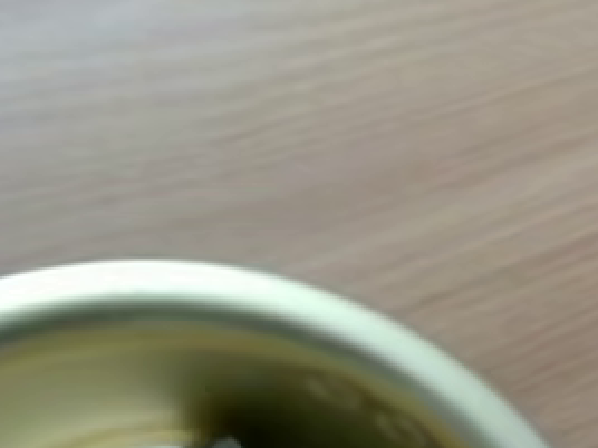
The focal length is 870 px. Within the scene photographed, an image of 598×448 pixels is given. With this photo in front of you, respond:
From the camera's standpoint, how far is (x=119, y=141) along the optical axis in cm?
23.8

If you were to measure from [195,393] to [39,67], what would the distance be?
0.375ft

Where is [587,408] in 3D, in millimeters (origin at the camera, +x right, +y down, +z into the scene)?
(74, 48, 212)

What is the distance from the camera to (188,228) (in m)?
0.23

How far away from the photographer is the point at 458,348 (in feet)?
0.71

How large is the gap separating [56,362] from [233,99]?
10.9 cm

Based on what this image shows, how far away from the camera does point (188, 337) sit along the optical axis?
0.497ft

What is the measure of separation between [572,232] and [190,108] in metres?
0.11

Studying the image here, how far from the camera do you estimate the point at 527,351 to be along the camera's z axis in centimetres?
21.8

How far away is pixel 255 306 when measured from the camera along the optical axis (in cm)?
14.4

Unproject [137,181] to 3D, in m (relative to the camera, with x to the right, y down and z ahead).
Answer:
(-0.041, -0.010, 0.233)

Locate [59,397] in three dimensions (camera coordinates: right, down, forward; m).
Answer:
(-0.044, 0.033, 0.167)

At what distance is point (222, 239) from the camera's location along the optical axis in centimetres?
22.7

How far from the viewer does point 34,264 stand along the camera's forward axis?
8.77 inches

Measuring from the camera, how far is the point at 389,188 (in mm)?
235

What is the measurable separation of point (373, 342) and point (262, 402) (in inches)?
1.50
